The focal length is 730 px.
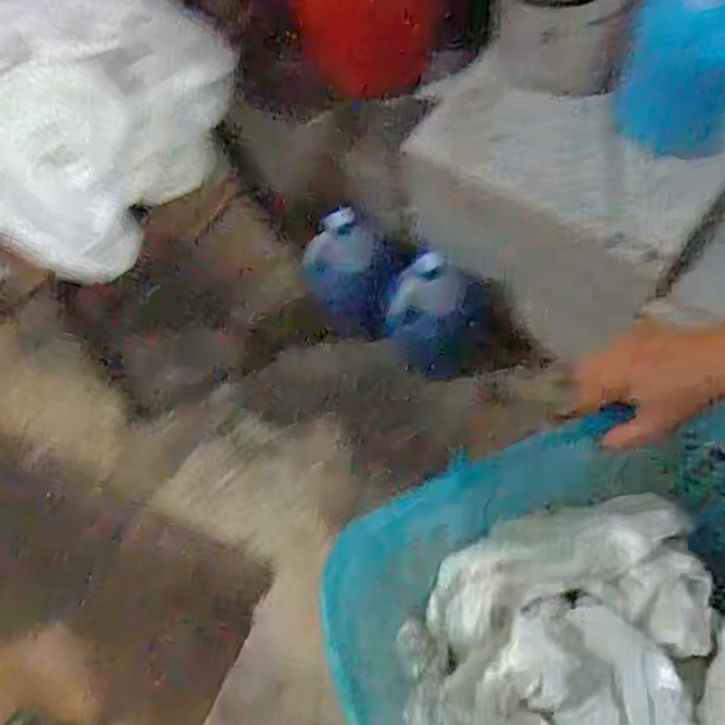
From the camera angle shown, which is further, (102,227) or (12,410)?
(12,410)

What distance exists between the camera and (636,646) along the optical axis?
687 mm

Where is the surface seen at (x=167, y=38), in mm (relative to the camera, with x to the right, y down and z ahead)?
(-279, -463, 1015)

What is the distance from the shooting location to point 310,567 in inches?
49.91

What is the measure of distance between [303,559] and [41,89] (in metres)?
0.844

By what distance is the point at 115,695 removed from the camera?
1173 mm

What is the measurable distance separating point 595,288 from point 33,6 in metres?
0.890

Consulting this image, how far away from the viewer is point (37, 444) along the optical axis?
1.382m

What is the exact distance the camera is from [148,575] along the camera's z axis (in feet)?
4.095

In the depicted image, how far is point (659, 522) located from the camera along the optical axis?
0.754 metres

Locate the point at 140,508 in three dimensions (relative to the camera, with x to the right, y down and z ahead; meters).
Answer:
(-0.395, 0.258, 1.285)

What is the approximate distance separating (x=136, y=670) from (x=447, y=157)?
950 mm

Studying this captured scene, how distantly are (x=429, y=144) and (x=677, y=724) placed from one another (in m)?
0.750

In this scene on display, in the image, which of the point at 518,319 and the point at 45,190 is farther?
the point at 518,319

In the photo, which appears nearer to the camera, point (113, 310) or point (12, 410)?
point (113, 310)

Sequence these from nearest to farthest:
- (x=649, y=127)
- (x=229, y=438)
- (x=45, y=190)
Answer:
1. (x=45, y=190)
2. (x=649, y=127)
3. (x=229, y=438)

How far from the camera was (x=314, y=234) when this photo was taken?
115.5cm

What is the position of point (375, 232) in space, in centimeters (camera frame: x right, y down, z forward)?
(1.9, -20.2, 112.7)

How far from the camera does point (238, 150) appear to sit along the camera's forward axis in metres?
1.089

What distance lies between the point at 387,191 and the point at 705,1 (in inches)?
18.07

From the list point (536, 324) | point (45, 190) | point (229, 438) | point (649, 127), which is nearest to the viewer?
point (45, 190)

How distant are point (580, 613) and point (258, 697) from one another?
2.236ft

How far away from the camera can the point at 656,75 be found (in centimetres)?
96.7
